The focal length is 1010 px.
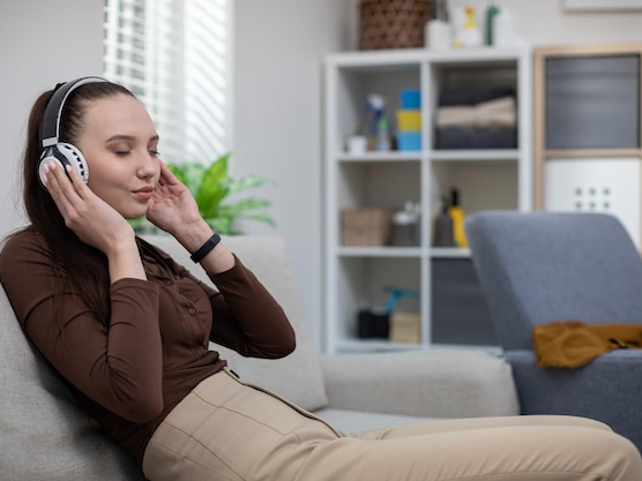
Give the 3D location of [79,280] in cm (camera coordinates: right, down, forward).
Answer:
(-36, 6, 150)

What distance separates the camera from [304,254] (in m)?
4.23

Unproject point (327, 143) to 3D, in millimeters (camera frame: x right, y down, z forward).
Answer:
(28, -420, 4368)

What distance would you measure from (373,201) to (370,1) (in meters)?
0.95

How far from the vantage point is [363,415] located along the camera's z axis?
2.33m

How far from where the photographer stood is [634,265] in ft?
9.36

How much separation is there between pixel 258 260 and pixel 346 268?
2.24m

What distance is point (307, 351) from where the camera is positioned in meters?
2.35

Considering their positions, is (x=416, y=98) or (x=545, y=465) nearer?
(x=545, y=465)

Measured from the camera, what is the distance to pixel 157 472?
1.53 m

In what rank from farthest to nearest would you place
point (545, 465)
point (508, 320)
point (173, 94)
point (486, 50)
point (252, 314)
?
point (486, 50)
point (173, 94)
point (508, 320)
point (252, 314)
point (545, 465)

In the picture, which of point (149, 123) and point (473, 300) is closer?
point (149, 123)

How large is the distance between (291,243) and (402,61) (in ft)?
3.15

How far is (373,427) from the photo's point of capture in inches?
85.6

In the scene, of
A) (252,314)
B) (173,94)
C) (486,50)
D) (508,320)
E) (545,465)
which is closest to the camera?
(545,465)

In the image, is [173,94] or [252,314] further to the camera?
[173,94]

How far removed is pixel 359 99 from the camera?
4.77 meters

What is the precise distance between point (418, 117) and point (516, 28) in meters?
0.75

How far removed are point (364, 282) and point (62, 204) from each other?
134 inches

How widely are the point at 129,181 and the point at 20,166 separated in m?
0.29

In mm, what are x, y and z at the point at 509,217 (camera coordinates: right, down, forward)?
(513, -63, 2741)

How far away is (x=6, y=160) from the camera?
2.11 metres

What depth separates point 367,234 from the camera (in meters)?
4.42
